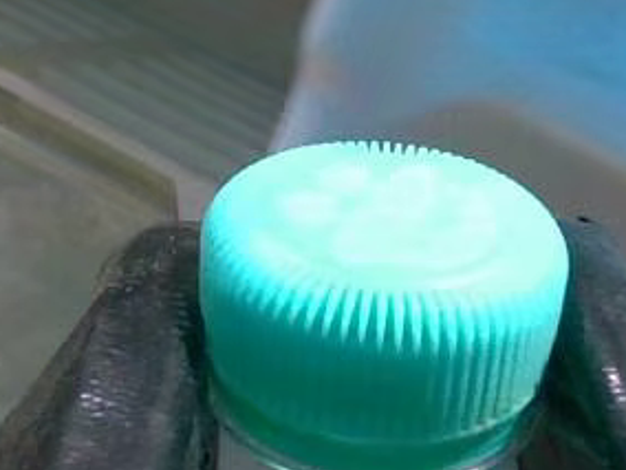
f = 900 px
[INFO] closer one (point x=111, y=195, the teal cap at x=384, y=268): The teal cap at x=384, y=268.
